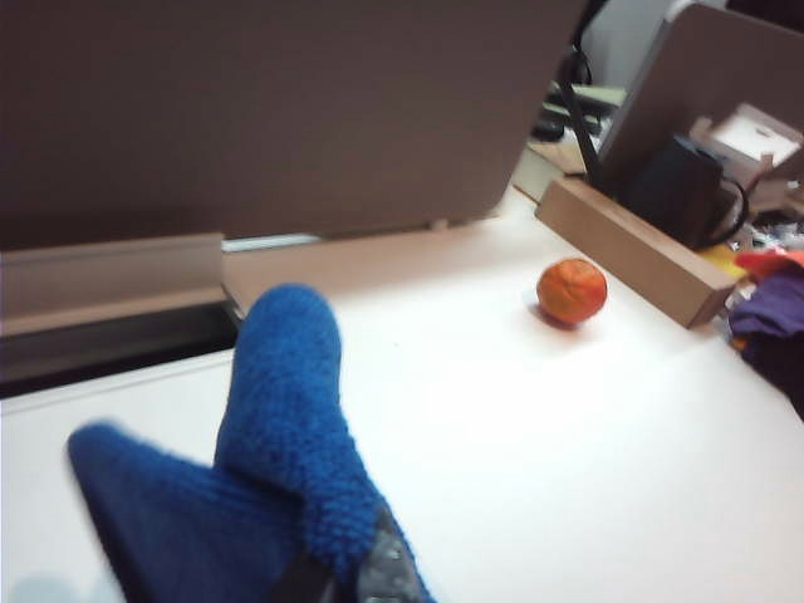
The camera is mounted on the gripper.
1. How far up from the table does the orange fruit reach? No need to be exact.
Its top is 7cm up.
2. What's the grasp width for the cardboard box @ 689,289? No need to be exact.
About 8cm.
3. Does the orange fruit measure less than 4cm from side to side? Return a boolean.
false
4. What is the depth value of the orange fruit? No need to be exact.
63cm or so.
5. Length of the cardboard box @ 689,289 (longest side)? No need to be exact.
Approximately 29cm.
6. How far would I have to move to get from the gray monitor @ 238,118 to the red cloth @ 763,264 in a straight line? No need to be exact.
It's about 69cm.
